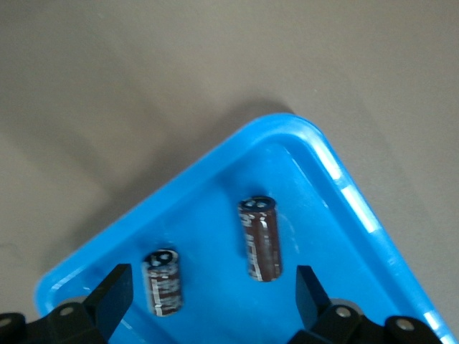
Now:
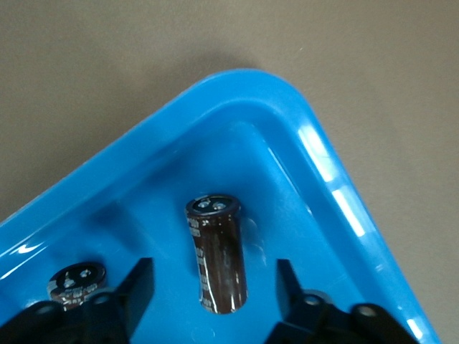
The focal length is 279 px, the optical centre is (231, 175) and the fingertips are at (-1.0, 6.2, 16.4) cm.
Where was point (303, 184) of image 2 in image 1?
[321, 186]
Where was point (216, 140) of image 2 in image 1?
[257, 158]
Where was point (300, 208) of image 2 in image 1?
[319, 204]
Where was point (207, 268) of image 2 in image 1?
[255, 249]
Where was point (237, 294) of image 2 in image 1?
[275, 267]
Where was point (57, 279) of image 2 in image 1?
[148, 260]
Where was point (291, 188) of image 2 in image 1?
[312, 189]
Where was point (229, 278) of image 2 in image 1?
[269, 255]
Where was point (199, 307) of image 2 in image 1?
[248, 276]
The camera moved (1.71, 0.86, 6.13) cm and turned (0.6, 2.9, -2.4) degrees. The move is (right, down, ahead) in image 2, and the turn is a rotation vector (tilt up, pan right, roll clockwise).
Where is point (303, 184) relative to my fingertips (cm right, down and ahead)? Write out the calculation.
Match in image 1: (321, 186)
Lens distortion: small
Corrected for the turn = (321, 186) rotated by (-0.6, -2.9, 2.4) degrees = (305, 192)
Parallax in y = 192 − 184 = 8 px, too small to triangulate
Depth ≈ 15.1 cm
Right of the camera = (x − centre x) × depth / focal length = (303 − 231) × 15.1 / 279 = 3.9 cm
Down from the camera = (y − centre y) × depth / focal length = (184 − 175) × 15.1 / 279 = 0.5 cm
From the fingertips = (right, down, depth) − fingertips = (3.9, 0.5, 15.1) − (-1.0, 6.2, 16.4) = (4.9, -5.7, -1.3) cm
Is that point where the fingertips would close? no
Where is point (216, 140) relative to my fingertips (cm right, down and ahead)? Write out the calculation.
Match in image 1: (257, 158)
Lens distortion: small
Corrected for the turn = (257, 158) rotated by (-0.6, -2.9, 2.4) degrees = (243, 162)
Parallax in x = 243 − 216 = 27 px
Pixels from centre = 243 − 231 = 12 px
Depth = (focal length × move right − pixels from centre × move ahead) / parallax = (279 × 1.71 − 12 × 6.13) / 27 = (477.09 − 73.56) / 27 = 403.53 / 27 = 14.9 cm
Right of the camera = (x − centre x) × depth / focal length = (216 − 231) × 14.9 / 279 = -0.8 cm
Down from the camera = (y − centre y) × depth / focal length = (140 − 175) × 14.9 / 279 = -1.9 cm
From the fingertips = (right, down, depth) − fingertips = (-0.8, -1.9, 14.9) − (-1.0, 6.2, 16.4) = (0.2, -8.1, -1.5) cm
Is that point where the fingertips would close? no
